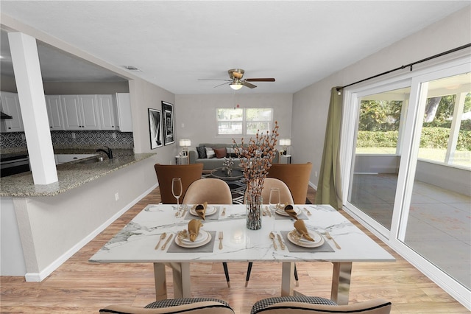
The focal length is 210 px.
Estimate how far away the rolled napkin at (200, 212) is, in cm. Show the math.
Edges: (203, 203), (203, 219)
Actual size ≈ 12.3 cm
Apparent size = 219 - 203 = 16 px
Distance = focal length · actual size / apparent size = 210 · 12.3 / 16 = 161.4 cm
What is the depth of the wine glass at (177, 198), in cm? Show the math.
Edges: (177, 177), (177, 215)
Actual size ≈ 29.0 cm
Apparent size = 215 - 177 = 38 px
Distance = focal length · actual size / apparent size = 210 · 29.0 / 38 = 160.3 cm
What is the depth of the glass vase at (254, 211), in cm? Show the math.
Edges: (253, 192), (253, 230)
Actual size ≈ 24.1 cm
Apparent size = 230 - 192 = 38 px
Distance = focal length · actual size / apparent size = 210 · 24.1 / 38 = 133.2 cm
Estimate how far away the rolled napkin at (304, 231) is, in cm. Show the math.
Edges: (297, 219), (309, 241)
Actual size ≈ 14.6 cm
Apparent size = √((309 - 297)² + (241 - 219)²) = 25 px
Distance = focal length · actual size / apparent size = 210 · 14.6 / 25 = 122.6 cm
